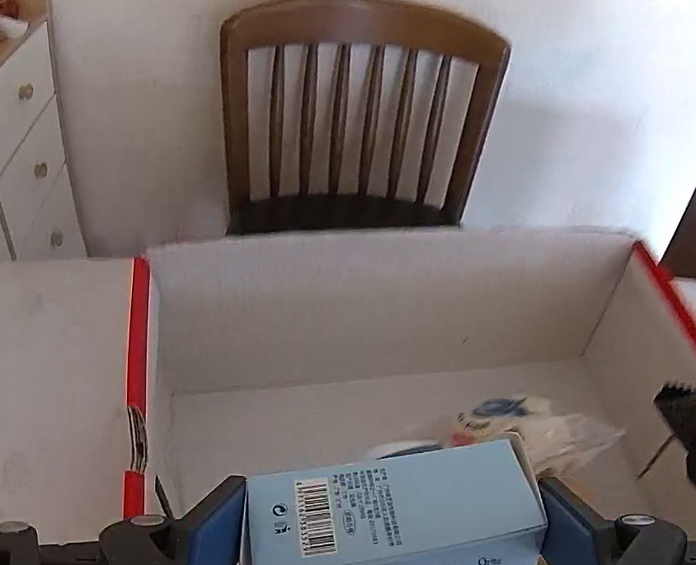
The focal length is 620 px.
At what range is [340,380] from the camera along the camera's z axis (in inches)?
14.56

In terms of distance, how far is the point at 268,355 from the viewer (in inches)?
13.48

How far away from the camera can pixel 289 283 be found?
313 mm

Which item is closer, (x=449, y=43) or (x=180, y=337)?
(x=180, y=337)

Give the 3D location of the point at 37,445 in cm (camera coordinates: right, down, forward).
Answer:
(-18.1, 9.0, 31.6)

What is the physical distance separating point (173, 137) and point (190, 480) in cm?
84.5

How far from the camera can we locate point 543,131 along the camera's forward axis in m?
1.108

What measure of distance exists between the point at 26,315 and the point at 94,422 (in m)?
0.112

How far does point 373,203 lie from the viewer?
3.607 feet

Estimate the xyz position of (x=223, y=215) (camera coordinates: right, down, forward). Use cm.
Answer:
(-23.7, -13.0, 116.3)

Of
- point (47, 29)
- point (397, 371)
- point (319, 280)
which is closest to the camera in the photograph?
point (319, 280)

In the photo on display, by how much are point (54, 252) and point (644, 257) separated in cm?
92.5

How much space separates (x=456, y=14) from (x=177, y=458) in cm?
86.3

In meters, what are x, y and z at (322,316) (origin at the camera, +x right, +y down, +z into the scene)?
(-0.014, 0.018, 0.332)

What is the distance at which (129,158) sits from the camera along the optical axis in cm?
105.6

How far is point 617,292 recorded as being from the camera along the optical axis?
13.96 inches

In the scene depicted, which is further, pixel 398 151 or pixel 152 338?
pixel 398 151

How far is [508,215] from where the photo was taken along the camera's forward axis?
1236 millimetres

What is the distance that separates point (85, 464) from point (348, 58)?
819 millimetres

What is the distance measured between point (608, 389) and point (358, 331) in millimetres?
167

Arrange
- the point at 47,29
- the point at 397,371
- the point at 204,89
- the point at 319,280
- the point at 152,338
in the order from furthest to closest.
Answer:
1. the point at 204,89
2. the point at 47,29
3. the point at 397,371
4. the point at 319,280
5. the point at 152,338

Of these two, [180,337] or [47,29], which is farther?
[47,29]

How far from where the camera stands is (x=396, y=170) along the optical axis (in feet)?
3.552
